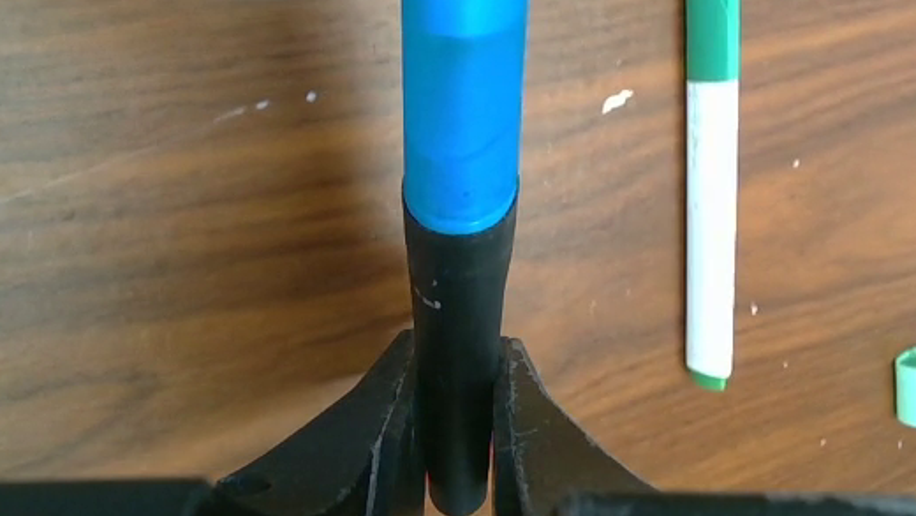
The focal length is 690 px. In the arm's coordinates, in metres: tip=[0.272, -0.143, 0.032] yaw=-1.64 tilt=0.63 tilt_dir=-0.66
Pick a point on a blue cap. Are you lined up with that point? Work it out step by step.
Blue cap: pixel (464, 73)
Spot straight below the gripper: (429, 309)
Offset right in the picture ≈ -0.017 m (as if seen from straight overhead; perspective puts the point's pixel right of the landing spot)
Offset up in the picture ≈ 0.063 m
Picture right, in the arm's axes = (cos(yaw), sin(yaw)) = (cos(-1.64), sin(-1.64)) = (-0.069, -0.998)
Picture up, in the arm's axes = (-sin(yaw), cos(yaw)) = (0.998, -0.069)
Move = offset right × picture right + offset up × picture up = -0.017 × (-0.069, -0.998) + 0.063 × (0.998, -0.069) = (0.064, 0.013) m
New position = tip + move = (0.272, -0.143) + (0.064, 0.013) = (0.336, -0.130) m
Length of the move = √(0.064² + 0.013²) = 0.065 m
Lined up (within 0.02 m)? 0.065 ≥ 0.02, so no
